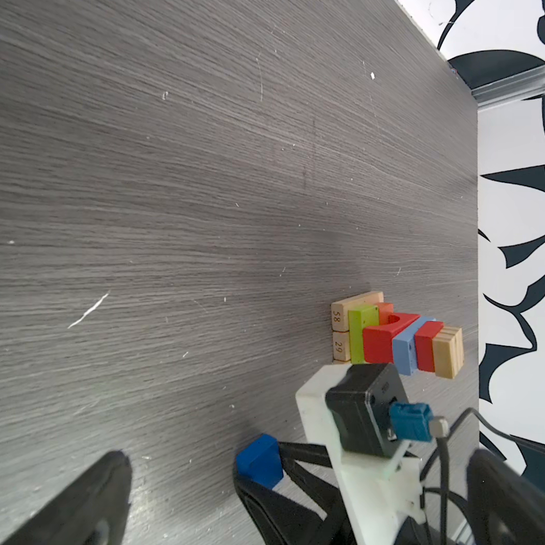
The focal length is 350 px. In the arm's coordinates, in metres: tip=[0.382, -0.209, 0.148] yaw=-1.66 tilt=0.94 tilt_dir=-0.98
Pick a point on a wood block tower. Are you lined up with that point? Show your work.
Wood block tower: pixel (397, 337)
Going straight down, the gripper lands at: (109, 390)
Offset right in the image ≈ 0.198 m
Offset up in the image ≈ 0.015 m
Image right, in the arm's axes = (cos(yaw), sin(yaw)) = (cos(-1.66), sin(-1.66)) = (-0.089, -0.996)
Image up, in the arm's axes = (-sin(yaw), cos(yaw)) = (0.996, -0.089)
Move = offset right · image right + offset up · image up = 0.198 · (-0.089, -0.996) + 0.015 · (0.996, -0.089) = (-0.003, -0.199) m
New position = tip + move = (0.382, -0.209) + (-0.003, -0.199) = (0.379, -0.408) m
Distance to move = √((-0.003)² + (-0.199)²) = 0.199 m
Lined up (within 0.02 m)? 0.199 ≥ 0.02, so no
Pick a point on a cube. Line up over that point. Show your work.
Cube: pixel (261, 461)
Going straight down, the gripper lands at: (109, 390)
Offset right in the image ≈ 0.099 m
Offset up in the image ≈ -0.061 m
Image right, in the arm's axes = (cos(yaw), sin(yaw)) = (cos(-1.66), sin(-1.66)) = (-0.089, -0.996)
Image up, in the arm's axes = (-sin(yaw), cos(yaw)) = (0.996, -0.089)
Move = offset right · image right + offset up · image up = 0.099 · (-0.089, -0.996) + (-0.061) · (0.996, -0.089) = (-0.070, -0.093) m
New position = tip + move = (0.382, -0.209) + (-0.070, -0.093) = (0.312, -0.302) m
Distance to move = √((-0.070)² + (-0.093)²) = 0.116 m
Lined up already (within 0.02 m)? 0.116 ≥ 0.02, so no
